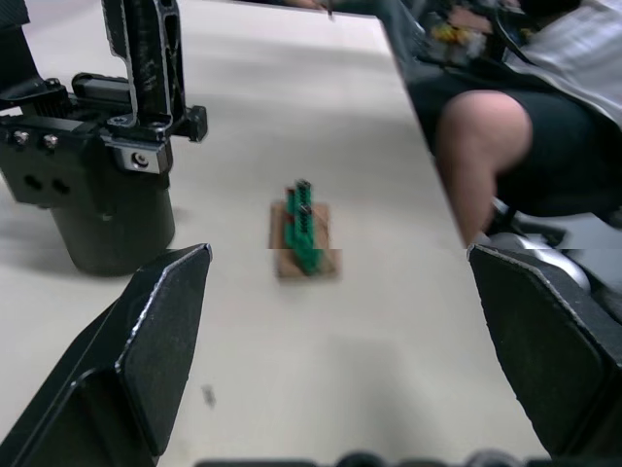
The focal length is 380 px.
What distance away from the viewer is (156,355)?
0.220 feet

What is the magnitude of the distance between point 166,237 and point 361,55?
0.36m

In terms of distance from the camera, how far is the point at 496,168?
0.66m

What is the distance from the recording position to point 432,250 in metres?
0.19

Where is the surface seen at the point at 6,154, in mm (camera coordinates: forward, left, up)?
(122, 100, 25)

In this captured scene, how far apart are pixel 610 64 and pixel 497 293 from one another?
2.979 feet

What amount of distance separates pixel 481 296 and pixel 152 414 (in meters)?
0.08

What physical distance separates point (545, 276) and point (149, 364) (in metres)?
0.07

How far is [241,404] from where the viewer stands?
0.12 meters

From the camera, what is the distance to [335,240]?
0.19 m

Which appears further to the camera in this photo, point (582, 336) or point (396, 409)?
point (396, 409)

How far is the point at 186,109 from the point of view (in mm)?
145

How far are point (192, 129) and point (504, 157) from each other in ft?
2.08

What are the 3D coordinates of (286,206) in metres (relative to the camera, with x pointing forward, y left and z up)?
(0.202, 0.013, 0.012)

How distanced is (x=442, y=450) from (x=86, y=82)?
0.616ft

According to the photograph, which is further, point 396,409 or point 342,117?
point 342,117

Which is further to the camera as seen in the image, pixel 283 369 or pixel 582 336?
pixel 283 369

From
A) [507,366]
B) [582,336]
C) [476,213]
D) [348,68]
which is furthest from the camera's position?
[476,213]

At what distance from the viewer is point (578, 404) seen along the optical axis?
0.06 m

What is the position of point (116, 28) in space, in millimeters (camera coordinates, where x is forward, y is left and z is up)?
(113, 59, 61)

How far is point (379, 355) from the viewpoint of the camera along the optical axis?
138 mm

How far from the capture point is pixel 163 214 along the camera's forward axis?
165 millimetres

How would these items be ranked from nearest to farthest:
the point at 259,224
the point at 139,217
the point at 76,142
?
1. the point at 76,142
2. the point at 139,217
3. the point at 259,224
